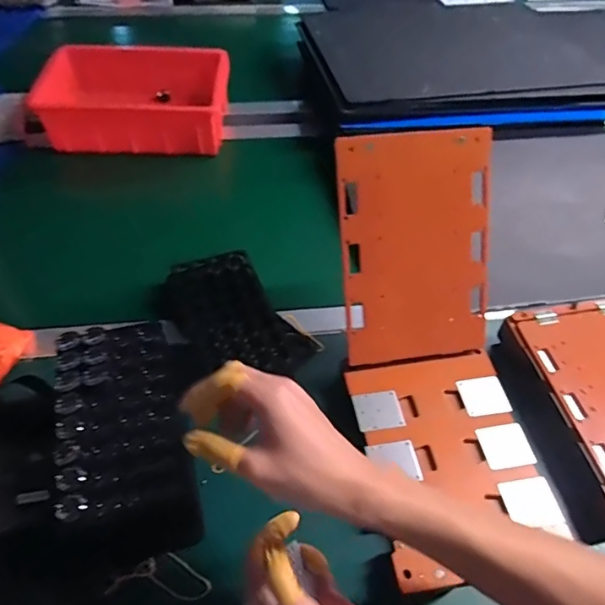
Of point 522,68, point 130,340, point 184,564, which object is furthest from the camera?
point 522,68

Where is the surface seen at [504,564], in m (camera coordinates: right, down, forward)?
(0.135, 0.175, 0.320)

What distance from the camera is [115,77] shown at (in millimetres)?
924

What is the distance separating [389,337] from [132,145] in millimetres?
556

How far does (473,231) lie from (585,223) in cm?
34.0

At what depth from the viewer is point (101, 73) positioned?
3.011 ft

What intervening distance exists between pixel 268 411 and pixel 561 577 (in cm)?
22.4

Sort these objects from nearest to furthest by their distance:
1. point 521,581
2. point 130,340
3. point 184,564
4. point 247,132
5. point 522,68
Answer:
point 521,581 → point 184,564 → point 130,340 → point 247,132 → point 522,68

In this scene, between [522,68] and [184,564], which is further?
[522,68]

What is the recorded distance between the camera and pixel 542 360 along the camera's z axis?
1.826 ft

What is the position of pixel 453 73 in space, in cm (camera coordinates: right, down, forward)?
(32.6, -48.6, 113.5)

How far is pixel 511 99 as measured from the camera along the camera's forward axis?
34.23 inches

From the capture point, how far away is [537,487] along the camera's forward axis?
0.474 meters

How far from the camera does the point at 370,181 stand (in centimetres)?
51.0

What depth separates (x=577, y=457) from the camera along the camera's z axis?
0.489 m

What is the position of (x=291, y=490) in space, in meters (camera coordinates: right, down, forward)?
(-0.007, 0.126, 0.327)

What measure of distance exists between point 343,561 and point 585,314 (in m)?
0.404

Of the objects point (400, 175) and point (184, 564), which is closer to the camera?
point (184, 564)

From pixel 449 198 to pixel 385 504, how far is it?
0.331m

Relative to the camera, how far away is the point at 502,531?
0.349 meters

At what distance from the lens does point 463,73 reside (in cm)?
112.5

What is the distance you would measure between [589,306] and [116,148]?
2.408 feet
